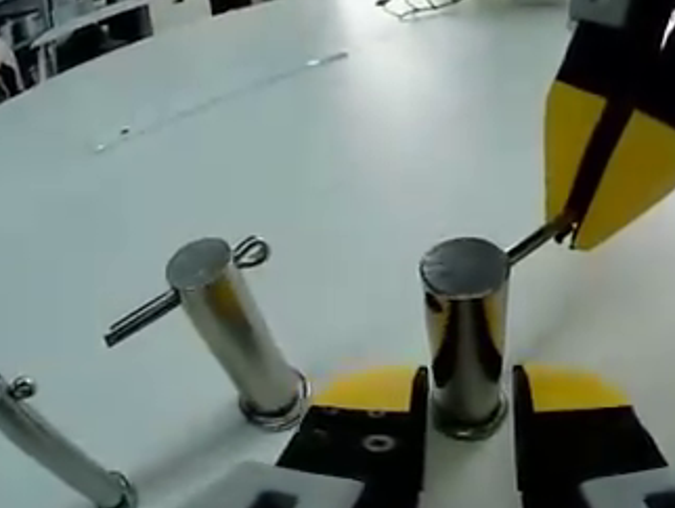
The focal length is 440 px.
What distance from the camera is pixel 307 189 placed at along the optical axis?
10.03 inches

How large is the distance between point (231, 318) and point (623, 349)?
131mm

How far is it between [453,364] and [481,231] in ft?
0.360

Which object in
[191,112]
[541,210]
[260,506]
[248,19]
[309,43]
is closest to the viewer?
[260,506]

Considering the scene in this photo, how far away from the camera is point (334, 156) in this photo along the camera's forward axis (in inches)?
11.01

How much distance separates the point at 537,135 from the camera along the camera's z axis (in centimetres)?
26.0

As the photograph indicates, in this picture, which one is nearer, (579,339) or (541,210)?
(579,339)

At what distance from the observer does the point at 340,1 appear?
78.7cm

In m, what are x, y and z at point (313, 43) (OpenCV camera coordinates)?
(-0.042, -0.266, 0.530)

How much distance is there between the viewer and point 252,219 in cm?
24.0

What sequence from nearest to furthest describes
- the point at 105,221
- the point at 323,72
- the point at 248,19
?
the point at 105,221
the point at 323,72
the point at 248,19

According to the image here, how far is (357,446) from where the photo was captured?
82 mm

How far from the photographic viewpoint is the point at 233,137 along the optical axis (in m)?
0.330

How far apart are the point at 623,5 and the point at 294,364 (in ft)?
0.545

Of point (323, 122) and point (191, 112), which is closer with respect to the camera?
point (323, 122)

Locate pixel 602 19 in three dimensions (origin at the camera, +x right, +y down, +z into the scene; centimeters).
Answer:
(7.7, -6.9, 10.1)

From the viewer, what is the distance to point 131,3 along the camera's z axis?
2499 millimetres

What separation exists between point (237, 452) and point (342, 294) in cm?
8.0

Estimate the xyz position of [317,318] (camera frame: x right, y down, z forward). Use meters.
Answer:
(-0.009, 0.026, 0.180)

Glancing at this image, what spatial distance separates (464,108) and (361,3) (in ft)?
1.846

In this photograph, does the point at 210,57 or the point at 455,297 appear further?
the point at 210,57

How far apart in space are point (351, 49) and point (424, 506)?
0.472m

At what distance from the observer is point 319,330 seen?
0.174 m
